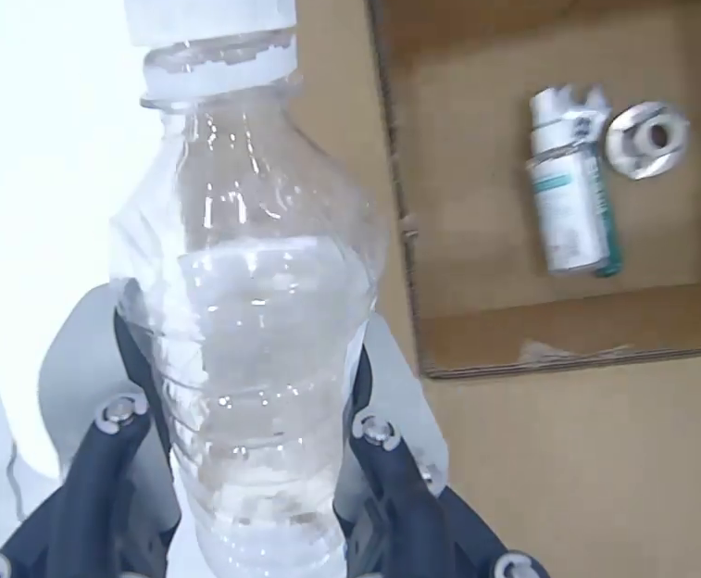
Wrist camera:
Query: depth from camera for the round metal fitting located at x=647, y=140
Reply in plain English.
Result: The estimated depth of the round metal fitting located at x=647, y=140 from the camera is 375 millimeters.
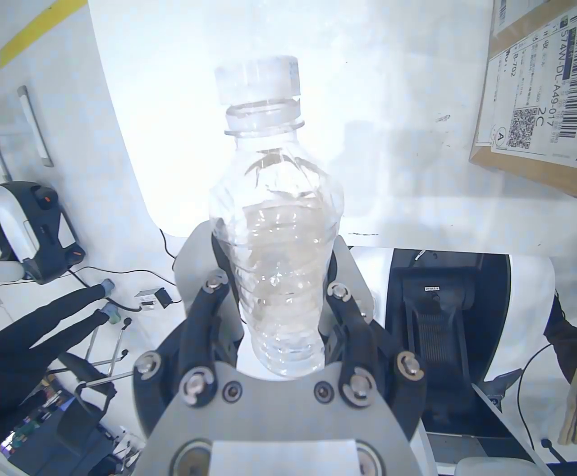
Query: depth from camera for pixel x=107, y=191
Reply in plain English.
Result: The estimated depth of pixel x=107, y=191 from the camera is 1209 millimeters.
